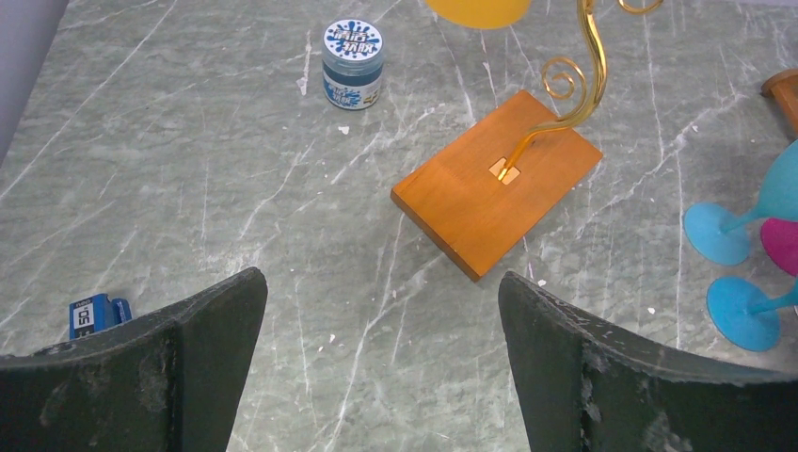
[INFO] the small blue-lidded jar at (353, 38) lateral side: left
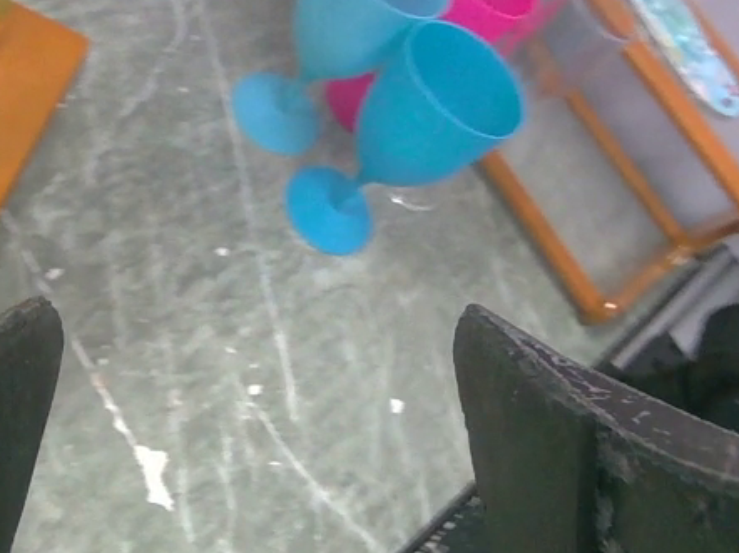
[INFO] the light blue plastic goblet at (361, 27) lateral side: right
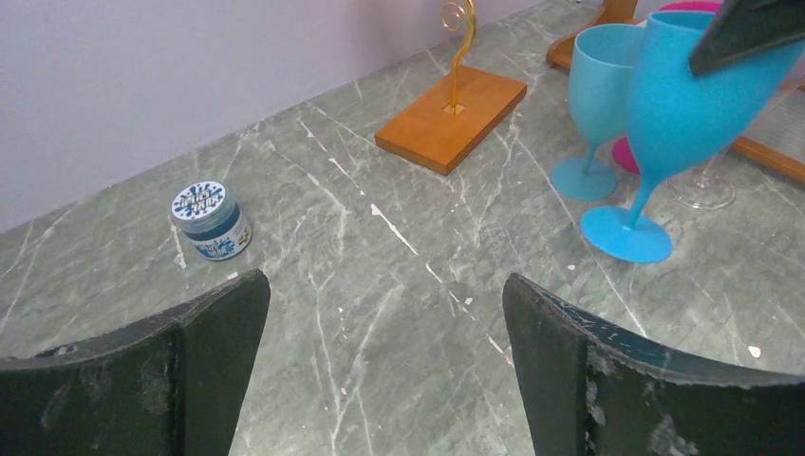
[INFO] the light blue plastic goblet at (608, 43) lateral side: right
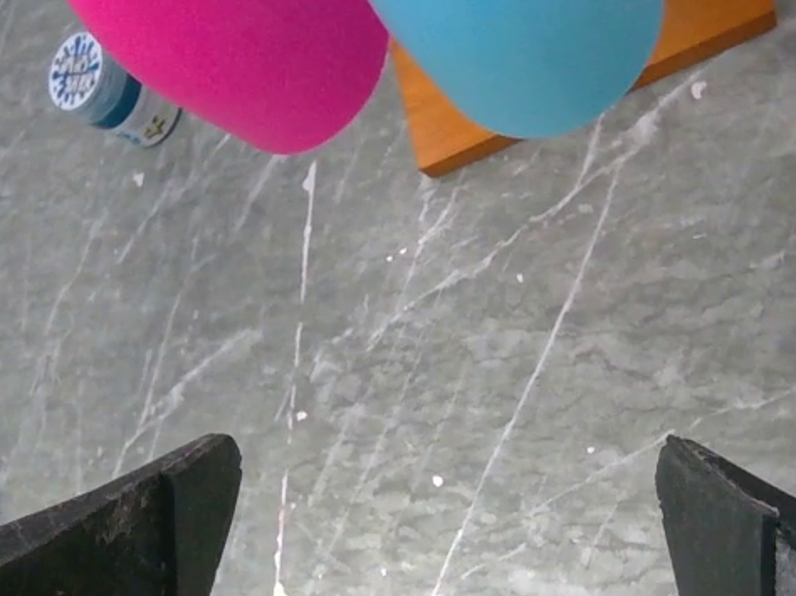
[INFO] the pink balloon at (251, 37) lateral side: left
